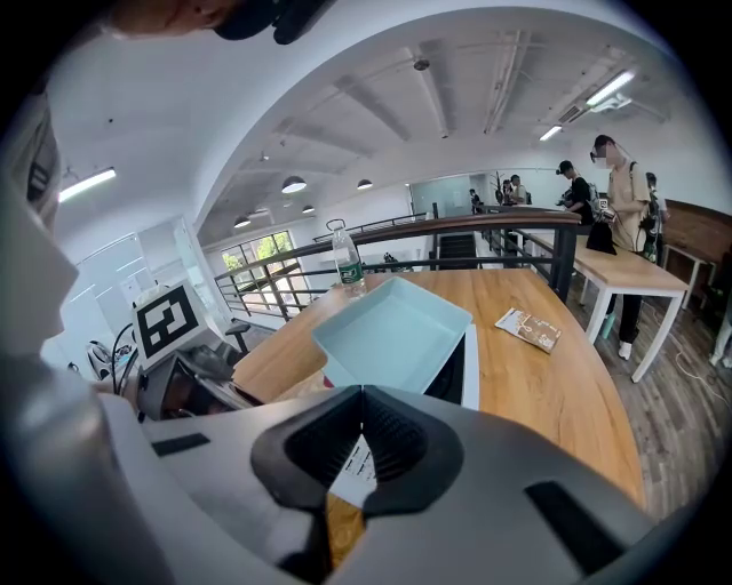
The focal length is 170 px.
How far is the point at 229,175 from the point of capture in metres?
1.450

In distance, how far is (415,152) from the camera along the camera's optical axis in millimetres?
4320

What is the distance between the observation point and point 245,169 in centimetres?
305.2

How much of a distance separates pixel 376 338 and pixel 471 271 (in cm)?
68.0

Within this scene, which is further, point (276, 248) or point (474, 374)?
point (276, 248)

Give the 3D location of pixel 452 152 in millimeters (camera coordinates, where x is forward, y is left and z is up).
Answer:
(4027, -2622, 4443)

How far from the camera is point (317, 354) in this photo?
18.27 inches

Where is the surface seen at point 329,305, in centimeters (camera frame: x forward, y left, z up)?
(74.1, 15.9, -3.6)

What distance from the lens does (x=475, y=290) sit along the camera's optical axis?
0.563m

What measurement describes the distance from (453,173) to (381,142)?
7.935 feet

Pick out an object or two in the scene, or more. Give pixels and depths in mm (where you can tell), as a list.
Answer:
- plastic water bottle (347, 266)
- pan (394, 331): 271 mm
- small booklet (530, 329)

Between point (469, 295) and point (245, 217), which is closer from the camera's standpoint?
point (469, 295)

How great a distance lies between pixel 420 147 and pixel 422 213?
6.914 feet

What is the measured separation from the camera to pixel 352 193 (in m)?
5.578

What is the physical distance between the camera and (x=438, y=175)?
4.584 metres

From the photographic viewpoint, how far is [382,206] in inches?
221.42

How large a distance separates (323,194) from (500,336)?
6.987m

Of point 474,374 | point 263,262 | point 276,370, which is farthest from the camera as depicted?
point 263,262
